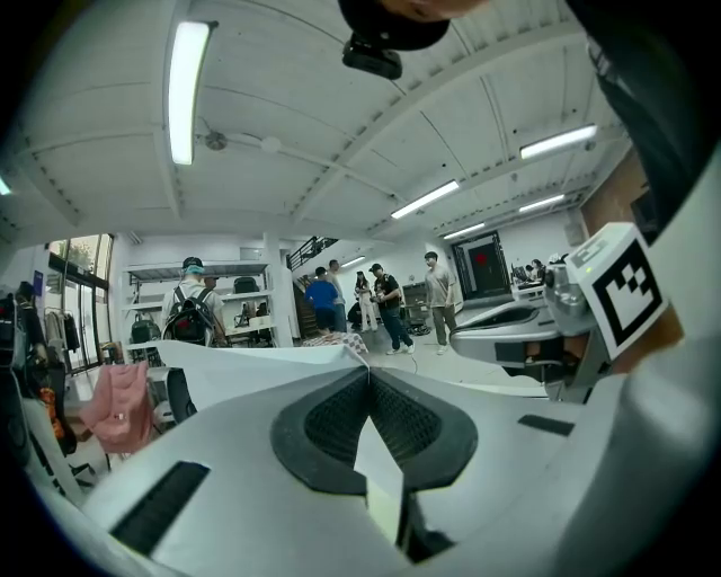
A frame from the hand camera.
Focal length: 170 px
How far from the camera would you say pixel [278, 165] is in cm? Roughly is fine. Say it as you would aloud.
one hundred sixty-seven centimetres

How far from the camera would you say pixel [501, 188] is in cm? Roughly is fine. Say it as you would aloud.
two hundred seventy-five centimetres

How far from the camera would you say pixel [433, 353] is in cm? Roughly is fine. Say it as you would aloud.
two hundred seventy-one centimetres

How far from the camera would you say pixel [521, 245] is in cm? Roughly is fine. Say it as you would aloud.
four hundred forty centimetres

